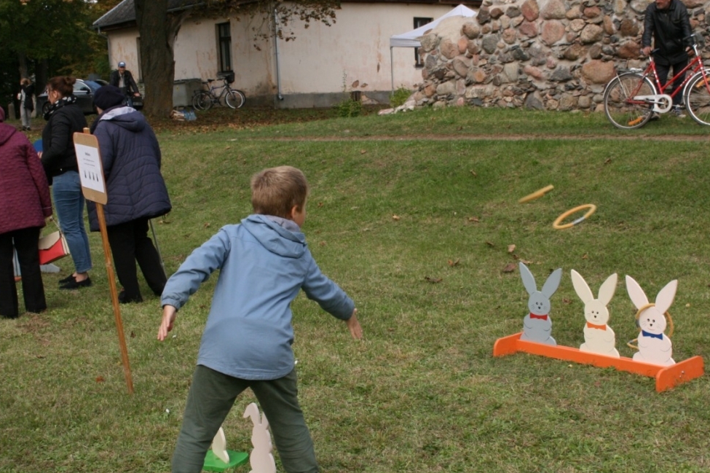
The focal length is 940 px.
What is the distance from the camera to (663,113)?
12.8m

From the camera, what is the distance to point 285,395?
13.0 ft

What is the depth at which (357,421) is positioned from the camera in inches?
200

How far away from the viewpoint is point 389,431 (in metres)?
4.90

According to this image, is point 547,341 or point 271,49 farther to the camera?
point 271,49

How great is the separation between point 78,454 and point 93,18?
5651cm

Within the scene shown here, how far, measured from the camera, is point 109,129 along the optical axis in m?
7.94

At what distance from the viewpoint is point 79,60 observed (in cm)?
5488

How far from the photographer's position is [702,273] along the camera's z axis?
25.5ft

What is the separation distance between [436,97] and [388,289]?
1090cm

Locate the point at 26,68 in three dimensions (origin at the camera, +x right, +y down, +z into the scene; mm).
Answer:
(-15576, -7942, 44646)

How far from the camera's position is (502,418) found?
4.97 metres

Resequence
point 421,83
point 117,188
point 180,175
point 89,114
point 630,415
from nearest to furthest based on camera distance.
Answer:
point 630,415
point 117,188
point 180,175
point 421,83
point 89,114

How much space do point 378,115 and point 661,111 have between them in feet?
23.1

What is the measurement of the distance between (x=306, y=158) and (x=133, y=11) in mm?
25006

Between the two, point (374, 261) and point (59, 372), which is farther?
point (374, 261)

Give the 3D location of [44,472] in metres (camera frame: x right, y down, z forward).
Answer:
(-1.52, 1.16, 4.61)

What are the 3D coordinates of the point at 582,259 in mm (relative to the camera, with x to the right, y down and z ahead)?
(2093, 214, 8608)

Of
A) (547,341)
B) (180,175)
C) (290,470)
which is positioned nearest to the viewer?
(290,470)

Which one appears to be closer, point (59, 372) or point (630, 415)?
point (630, 415)

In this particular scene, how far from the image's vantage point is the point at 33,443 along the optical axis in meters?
4.98

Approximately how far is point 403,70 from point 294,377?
28.1 meters

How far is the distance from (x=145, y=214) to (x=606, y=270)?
4008 mm
